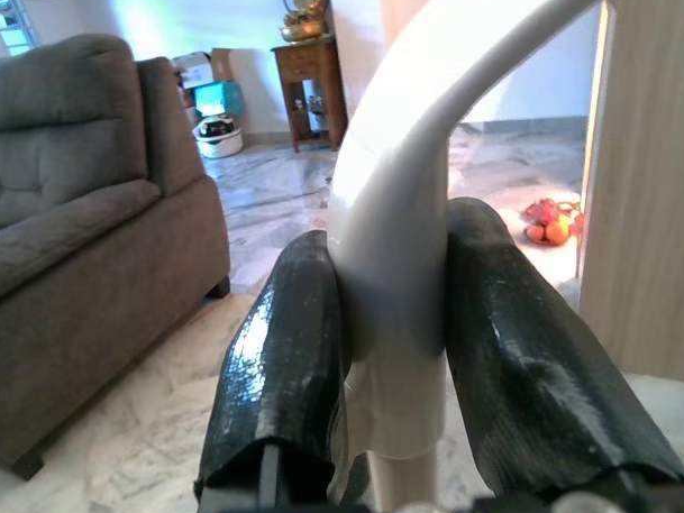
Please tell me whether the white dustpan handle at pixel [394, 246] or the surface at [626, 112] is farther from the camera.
The surface at [626, 112] is farther.

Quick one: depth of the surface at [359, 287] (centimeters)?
About 8 cm.

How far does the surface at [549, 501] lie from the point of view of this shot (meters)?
It's about 0.08 m away.

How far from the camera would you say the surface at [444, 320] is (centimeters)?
Close to 8 cm.

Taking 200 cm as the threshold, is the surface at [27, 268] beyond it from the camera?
No.

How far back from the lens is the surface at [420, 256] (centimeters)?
It's roughly 7 cm from the lens.

